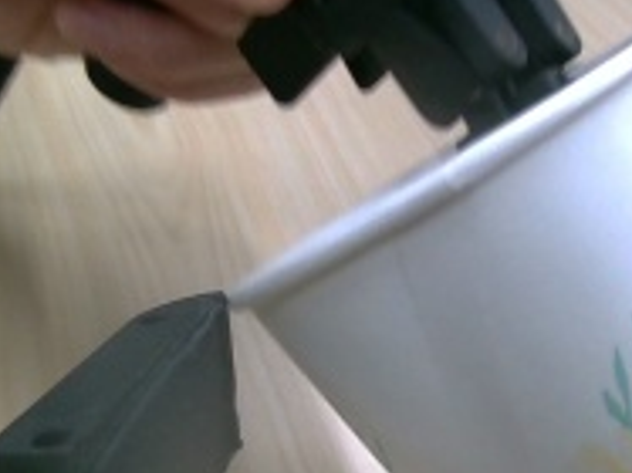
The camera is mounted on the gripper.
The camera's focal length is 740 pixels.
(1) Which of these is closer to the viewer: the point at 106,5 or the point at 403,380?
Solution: The point at 403,380.
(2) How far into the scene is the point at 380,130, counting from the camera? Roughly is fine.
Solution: Approximately 35 cm.
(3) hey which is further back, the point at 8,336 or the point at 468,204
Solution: The point at 8,336.
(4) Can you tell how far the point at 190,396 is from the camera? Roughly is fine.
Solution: Approximately 8 cm.
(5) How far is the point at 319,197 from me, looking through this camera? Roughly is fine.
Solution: Approximately 31 cm.
